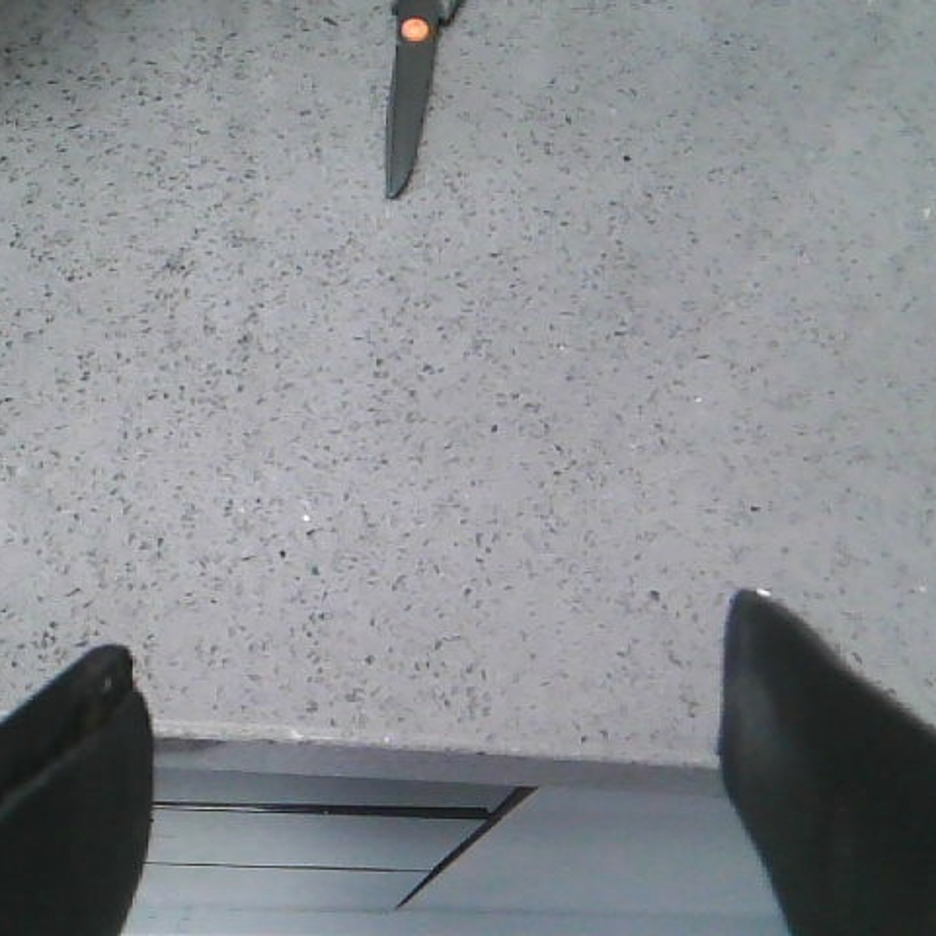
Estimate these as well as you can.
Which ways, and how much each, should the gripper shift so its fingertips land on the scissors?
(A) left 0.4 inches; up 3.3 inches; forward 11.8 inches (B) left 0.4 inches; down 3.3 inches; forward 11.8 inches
(A) left 0.4 inches; up 3.3 inches; forward 11.8 inches
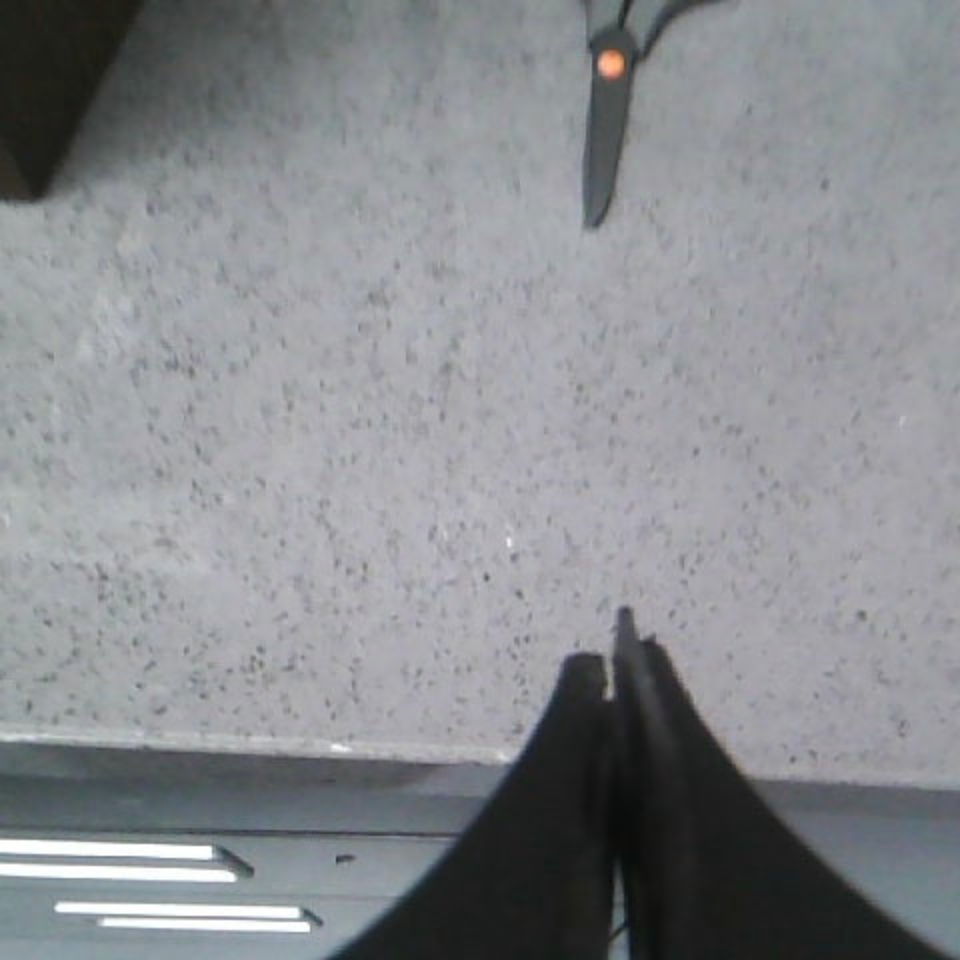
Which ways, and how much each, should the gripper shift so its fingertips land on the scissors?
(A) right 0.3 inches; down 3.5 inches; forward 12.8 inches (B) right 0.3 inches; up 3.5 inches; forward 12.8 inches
(B) right 0.3 inches; up 3.5 inches; forward 12.8 inches
